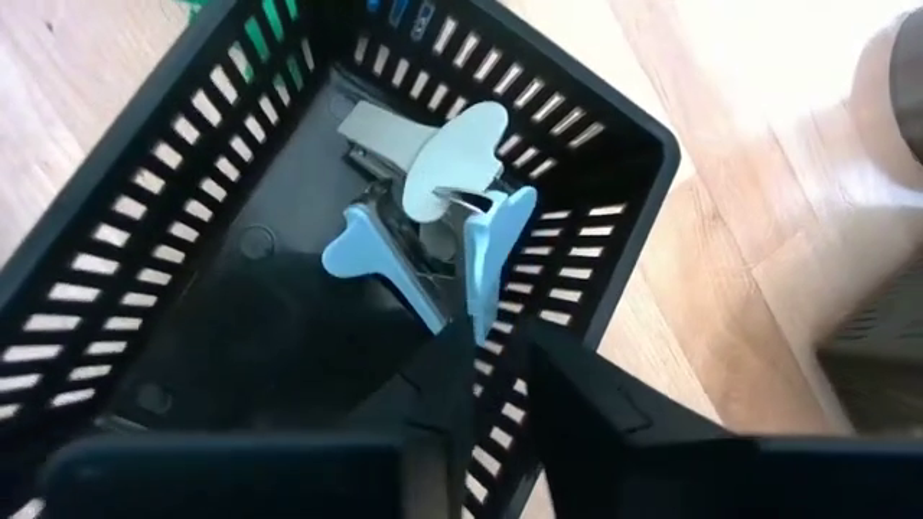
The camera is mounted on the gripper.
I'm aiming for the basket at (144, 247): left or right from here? Left
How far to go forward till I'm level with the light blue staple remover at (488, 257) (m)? 0.015 m
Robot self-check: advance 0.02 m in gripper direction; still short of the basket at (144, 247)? No
